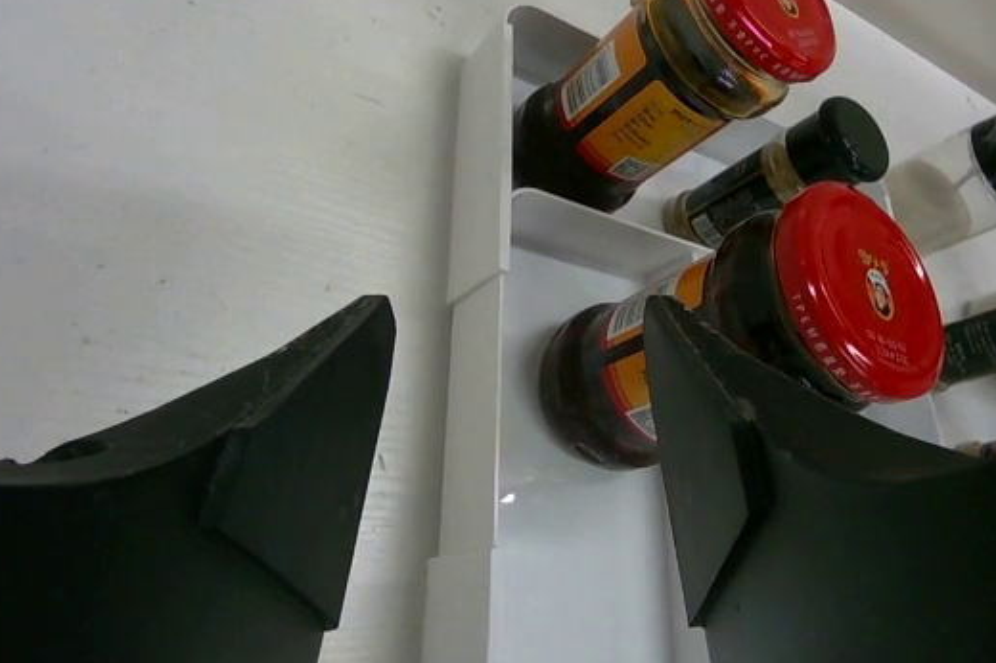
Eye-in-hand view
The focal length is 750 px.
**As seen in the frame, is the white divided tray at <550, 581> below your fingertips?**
Yes

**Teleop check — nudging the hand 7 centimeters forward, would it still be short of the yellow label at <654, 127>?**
Yes

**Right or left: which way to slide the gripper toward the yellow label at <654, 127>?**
right

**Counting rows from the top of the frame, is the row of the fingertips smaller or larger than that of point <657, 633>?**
Smaller

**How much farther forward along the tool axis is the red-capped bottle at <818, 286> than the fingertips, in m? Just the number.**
0.032

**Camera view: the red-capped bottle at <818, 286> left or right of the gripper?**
right

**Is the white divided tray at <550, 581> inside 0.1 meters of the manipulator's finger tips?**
No

